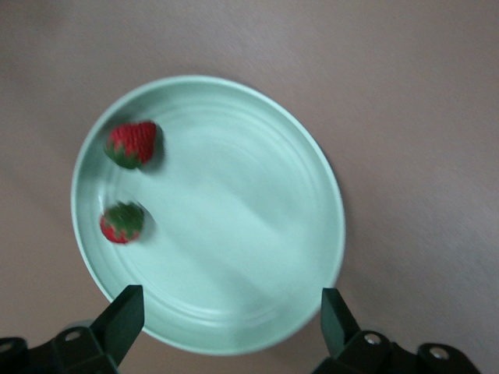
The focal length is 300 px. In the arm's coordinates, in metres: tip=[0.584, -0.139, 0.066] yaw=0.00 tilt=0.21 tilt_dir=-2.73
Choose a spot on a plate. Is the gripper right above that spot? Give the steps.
Plate: at (234, 234)
Going straight down, the gripper lands at: (255, 257)
Error right in the image ≈ -0.016 m
Error up in the image ≈ 0.018 m
Image right, in the arm's axes = (cos(yaw), sin(yaw)) = (cos(0.00), sin(0.00)) = (1.000, 0.000)
Image up, in the arm's axes = (-sin(yaw), cos(yaw)) = (0.000, 1.000)
Move = error right × image right + error up × image up = -0.016 × (1.000, 0.000) + 0.018 × (0.000, 1.000) = (-0.016, 0.018) m
Target = tip + move = (0.584, -0.139) + (-0.016, 0.018) = (0.568, -0.121) m
Distance to move = √((-0.016)² + 0.018²) = 0.024 m
Lined up (within 0.02 m)? 0.024 ≥ 0.02, so no
